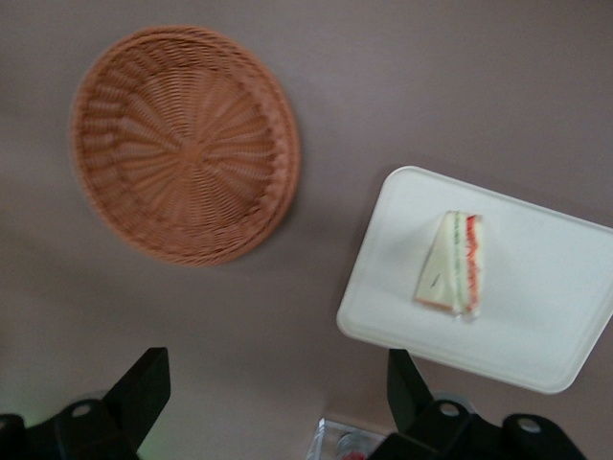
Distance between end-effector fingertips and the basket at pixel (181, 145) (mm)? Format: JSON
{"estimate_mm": 413}
